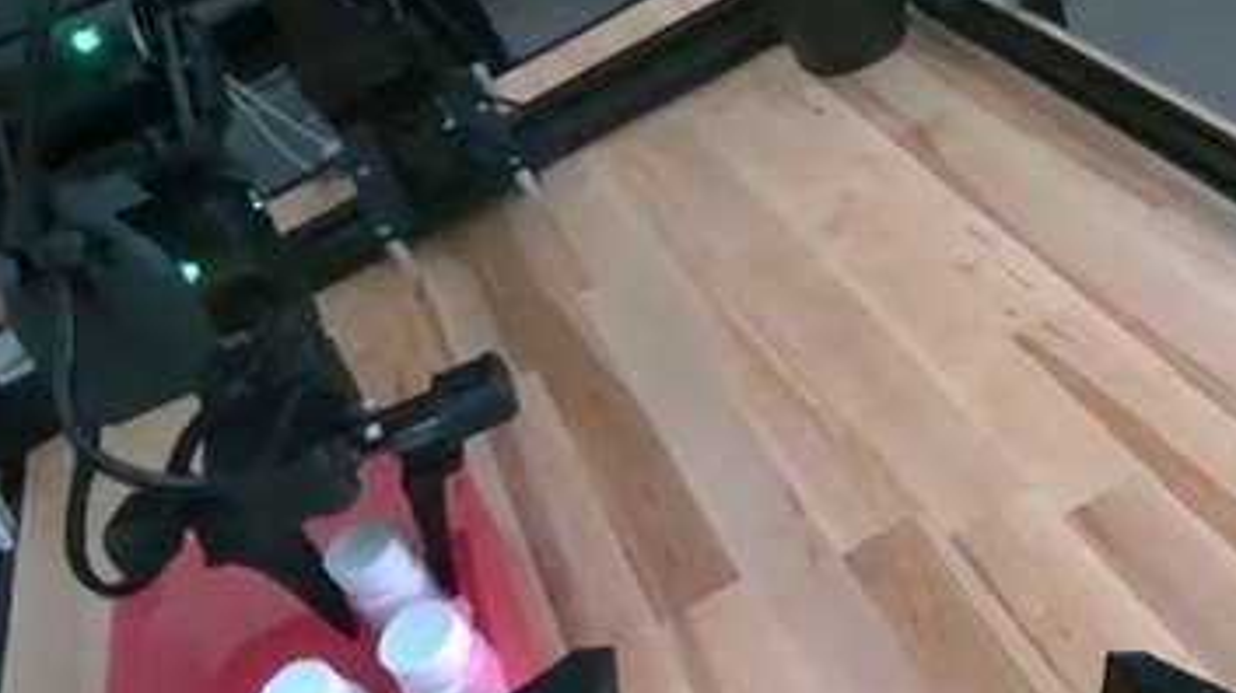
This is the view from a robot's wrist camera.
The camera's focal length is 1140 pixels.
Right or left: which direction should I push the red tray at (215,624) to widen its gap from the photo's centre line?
left

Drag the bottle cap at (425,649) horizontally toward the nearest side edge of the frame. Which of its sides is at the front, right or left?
left

